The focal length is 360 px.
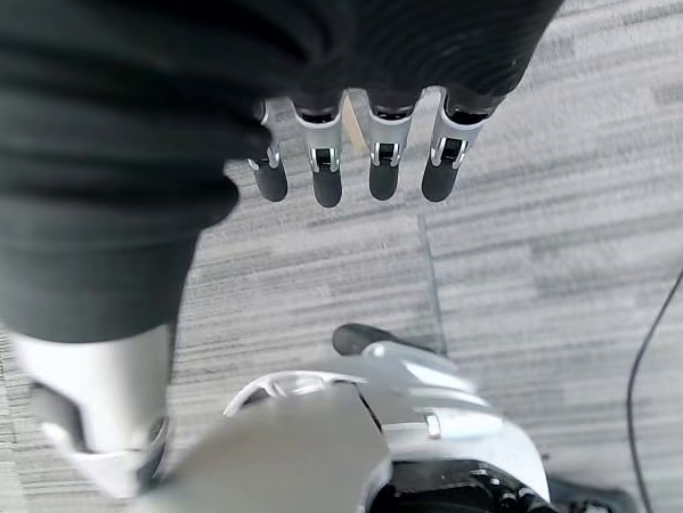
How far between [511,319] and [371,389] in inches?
18.68

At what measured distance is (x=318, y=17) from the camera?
0.211 feet

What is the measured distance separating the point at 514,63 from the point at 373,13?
4.1 centimetres

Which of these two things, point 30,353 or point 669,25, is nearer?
point 30,353

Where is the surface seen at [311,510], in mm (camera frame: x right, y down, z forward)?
(-9, 76, 103)

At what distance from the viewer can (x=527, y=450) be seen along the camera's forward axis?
178 millimetres

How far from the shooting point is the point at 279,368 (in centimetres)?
62.5

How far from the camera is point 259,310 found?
0.635 m

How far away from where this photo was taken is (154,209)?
0.059 meters

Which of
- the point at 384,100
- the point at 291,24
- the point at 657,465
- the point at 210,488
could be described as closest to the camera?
the point at 291,24

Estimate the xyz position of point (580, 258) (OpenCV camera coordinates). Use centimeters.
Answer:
(35.8, 0.4, 57.3)

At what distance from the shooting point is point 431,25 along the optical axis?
2.86 inches

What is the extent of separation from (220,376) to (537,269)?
562 millimetres

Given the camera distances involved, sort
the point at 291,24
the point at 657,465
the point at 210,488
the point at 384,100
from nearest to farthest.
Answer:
the point at 291,24 < the point at 210,488 < the point at 384,100 < the point at 657,465

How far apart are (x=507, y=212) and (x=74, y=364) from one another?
61.4 centimetres

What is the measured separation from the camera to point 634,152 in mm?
571

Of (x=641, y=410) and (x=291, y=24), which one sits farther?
(x=641, y=410)

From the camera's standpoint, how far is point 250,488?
0.109m

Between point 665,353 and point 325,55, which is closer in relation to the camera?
point 325,55

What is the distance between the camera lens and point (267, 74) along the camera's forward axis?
0.065 metres

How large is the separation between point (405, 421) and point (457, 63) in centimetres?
13.3

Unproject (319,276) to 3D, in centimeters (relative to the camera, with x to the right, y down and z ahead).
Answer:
(-3.8, 3.5, 62.3)

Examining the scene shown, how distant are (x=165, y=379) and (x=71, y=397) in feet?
0.059
